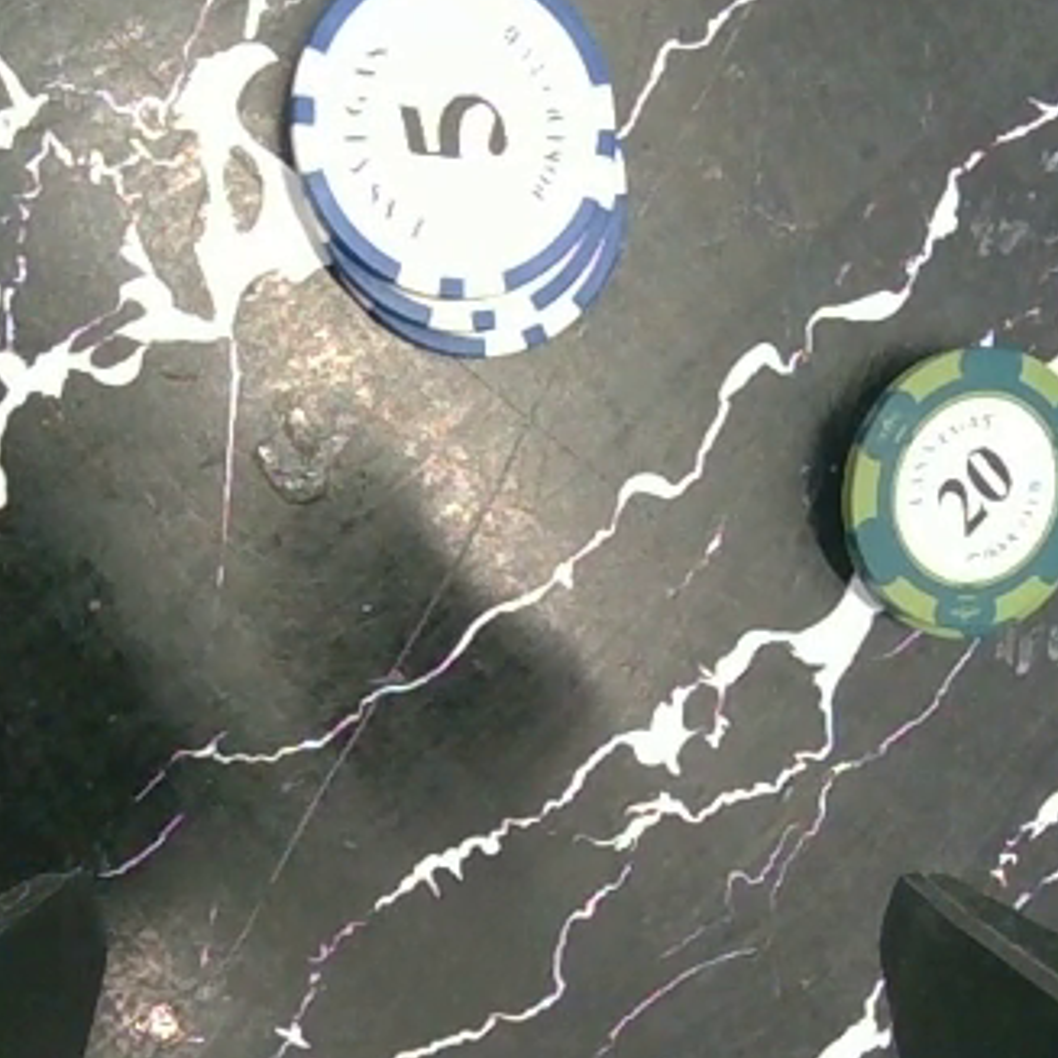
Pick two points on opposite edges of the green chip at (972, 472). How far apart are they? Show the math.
Physical size ≈ 4.0 cm
Edges: (972, 351), (972, 635)
Apparent size = 635 - 351 = 284 px
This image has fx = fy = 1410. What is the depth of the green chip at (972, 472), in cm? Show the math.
Distance from the camera = focal length × physical size / apparent size = 1410 × 4.0 / 284 = 19.9 cm
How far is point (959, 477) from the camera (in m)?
0.198
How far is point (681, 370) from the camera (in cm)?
19.4
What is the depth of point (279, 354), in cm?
17.9
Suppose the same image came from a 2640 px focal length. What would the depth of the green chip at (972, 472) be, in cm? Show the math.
Distance from the camera = focal length × physical size / apparent size = 2640 × 4.0 / 284 = 37.2 cm
